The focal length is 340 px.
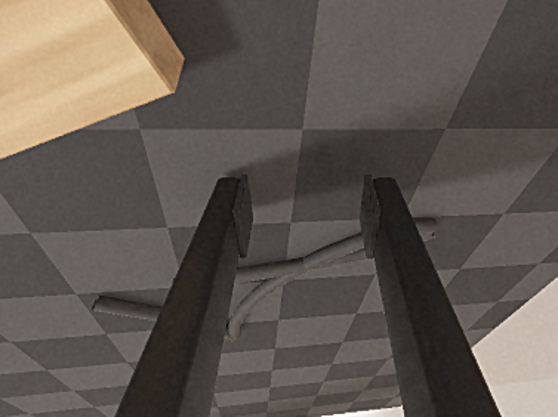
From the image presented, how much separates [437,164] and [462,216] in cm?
3.5

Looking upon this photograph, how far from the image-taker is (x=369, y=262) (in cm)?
14.6

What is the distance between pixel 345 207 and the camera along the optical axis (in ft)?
0.38

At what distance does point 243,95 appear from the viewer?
0.08 meters

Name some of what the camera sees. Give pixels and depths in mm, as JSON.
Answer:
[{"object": "block", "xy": [25, 46], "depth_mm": 52}]

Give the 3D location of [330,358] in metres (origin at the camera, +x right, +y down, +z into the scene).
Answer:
(0.037, 0.096, 0.241)

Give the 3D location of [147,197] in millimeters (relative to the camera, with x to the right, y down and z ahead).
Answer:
(-38, -5, 104)

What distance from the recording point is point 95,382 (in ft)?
0.75

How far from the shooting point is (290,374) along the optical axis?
0.855 feet

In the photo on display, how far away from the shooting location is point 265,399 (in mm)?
308

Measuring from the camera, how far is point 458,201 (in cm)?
11.8

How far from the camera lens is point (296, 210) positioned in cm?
11.4
